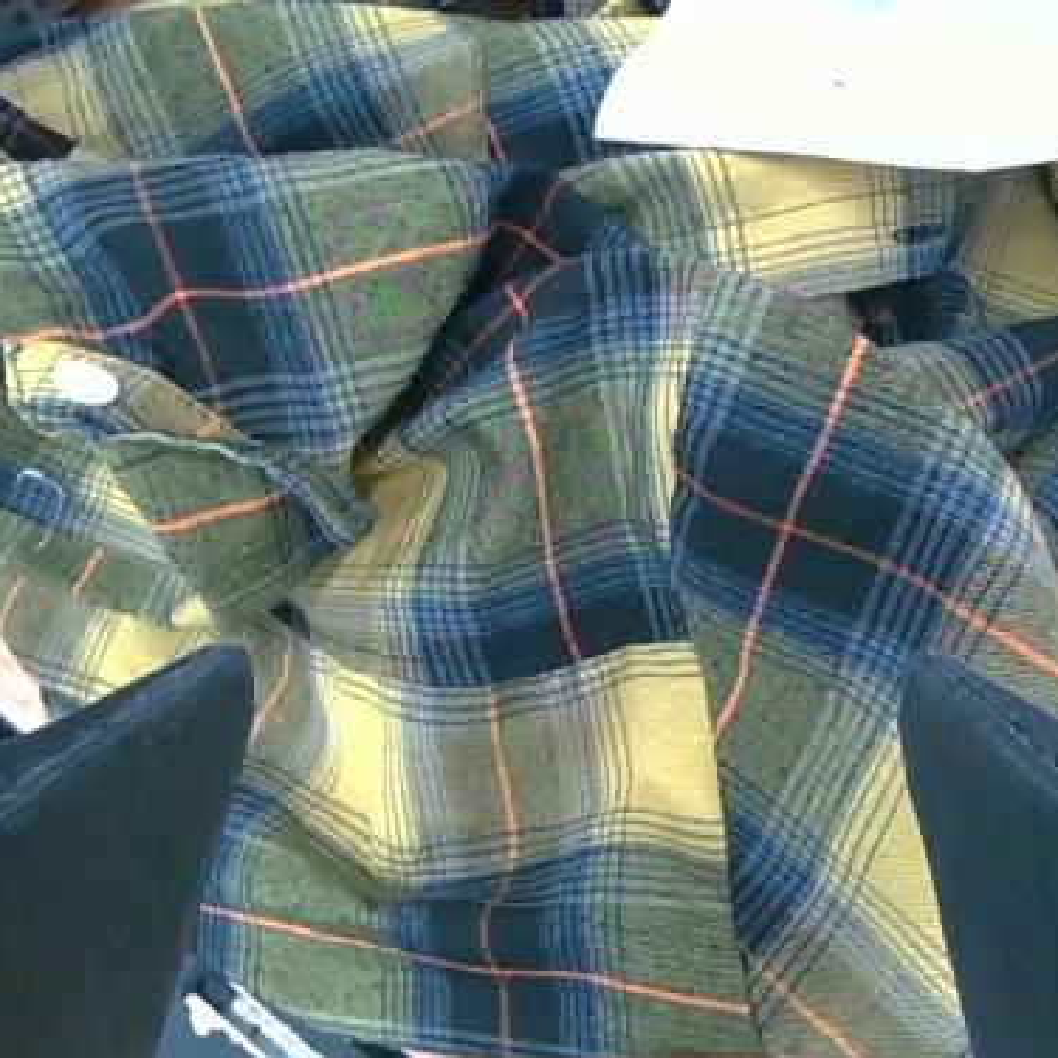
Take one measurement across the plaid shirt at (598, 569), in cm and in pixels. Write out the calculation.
Physical size: about 23.1 cm
Opposite edges: (552, 1057), (639, 150)
Size in pixels = sqrt((639 - 552)^2 + (1057 - 150)^2) = 911 px
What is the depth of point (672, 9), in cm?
31.3
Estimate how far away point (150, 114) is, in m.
0.318
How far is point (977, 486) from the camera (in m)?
0.222
